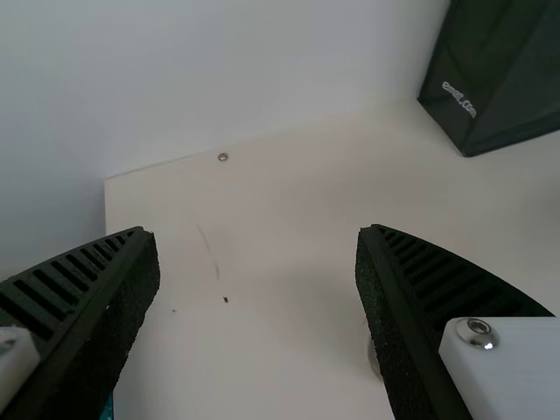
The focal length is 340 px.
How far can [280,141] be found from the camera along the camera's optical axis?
0.49m

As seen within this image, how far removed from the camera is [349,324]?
0.35m

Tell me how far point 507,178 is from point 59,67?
54.0cm

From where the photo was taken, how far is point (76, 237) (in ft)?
1.81

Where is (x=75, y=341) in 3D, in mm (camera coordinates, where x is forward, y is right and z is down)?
(71, -43, 29)

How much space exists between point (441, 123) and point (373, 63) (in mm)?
133

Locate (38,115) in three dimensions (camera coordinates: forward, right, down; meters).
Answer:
(0.377, -0.270, -0.100)

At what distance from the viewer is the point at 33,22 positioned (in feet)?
1.01

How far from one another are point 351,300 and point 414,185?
0.18 metres

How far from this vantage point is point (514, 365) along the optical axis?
6.0cm

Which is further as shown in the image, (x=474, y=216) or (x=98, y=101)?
(x=474, y=216)

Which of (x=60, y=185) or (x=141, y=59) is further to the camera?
(x=60, y=185)

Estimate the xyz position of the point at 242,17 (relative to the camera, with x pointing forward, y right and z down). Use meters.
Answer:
(0.360, -0.039, -0.199)

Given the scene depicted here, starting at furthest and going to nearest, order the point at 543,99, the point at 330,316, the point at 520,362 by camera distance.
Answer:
1. the point at 543,99
2. the point at 330,316
3. the point at 520,362

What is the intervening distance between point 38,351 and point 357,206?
1.280ft

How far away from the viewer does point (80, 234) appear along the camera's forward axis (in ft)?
1.80

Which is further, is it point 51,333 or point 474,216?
point 474,216

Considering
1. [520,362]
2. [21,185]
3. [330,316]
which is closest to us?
[520,362]

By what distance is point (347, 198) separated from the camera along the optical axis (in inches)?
17.20

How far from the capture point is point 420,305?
81 mm

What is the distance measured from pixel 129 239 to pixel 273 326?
0.28 meters

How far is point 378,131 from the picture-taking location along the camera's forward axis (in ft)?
1.62

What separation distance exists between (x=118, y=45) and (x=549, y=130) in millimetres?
556
